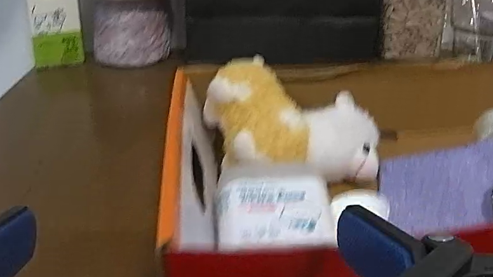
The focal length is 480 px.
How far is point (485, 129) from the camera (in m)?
0.312
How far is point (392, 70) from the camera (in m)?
0.382
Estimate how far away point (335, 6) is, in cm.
58.9
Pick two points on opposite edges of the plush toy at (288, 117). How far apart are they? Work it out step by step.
Actual size ≈ 13.4 cm
Edges: (205, 100), (379, 136)
Size in the image = √((379 - 205)² + (136 - 100)²) = 178 px
